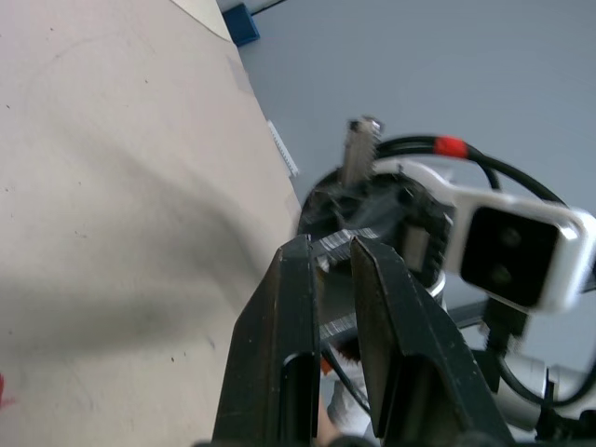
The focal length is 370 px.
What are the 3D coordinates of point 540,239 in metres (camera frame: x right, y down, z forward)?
(0.102, 0.006, 0.153)

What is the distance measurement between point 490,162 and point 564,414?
240 mm

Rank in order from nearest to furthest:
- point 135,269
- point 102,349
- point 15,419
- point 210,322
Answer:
1. point 15,419
2. point 102,349
3. point 135,269
4. point 210,322

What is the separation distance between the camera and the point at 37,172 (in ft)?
0.462

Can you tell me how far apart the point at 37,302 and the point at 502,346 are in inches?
7.89

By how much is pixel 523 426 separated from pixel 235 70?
21.60 inches

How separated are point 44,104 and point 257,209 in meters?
0.253

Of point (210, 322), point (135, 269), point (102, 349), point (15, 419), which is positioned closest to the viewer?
point (15, 419)

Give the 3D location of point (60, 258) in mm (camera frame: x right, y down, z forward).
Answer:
(-90, 13, 138)

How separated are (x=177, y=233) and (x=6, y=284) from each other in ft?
0.370

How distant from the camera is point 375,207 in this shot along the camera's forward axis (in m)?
0.151

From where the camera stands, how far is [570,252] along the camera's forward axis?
0.147 m

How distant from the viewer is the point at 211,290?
243 mm

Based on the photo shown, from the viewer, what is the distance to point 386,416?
6.7 centimetres

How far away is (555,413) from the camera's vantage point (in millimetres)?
291

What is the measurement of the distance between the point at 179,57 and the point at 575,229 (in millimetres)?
328

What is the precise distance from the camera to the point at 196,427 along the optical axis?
17.9 cm

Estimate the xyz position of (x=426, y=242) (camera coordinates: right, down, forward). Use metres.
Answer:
(0.059, 0.008, 0.170)

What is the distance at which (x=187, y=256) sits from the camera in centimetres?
22.8

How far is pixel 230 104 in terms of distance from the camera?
45.2 cm

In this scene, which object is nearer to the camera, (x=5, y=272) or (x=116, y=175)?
(x=5, y=272)

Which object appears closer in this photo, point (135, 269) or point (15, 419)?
point (15, 419)
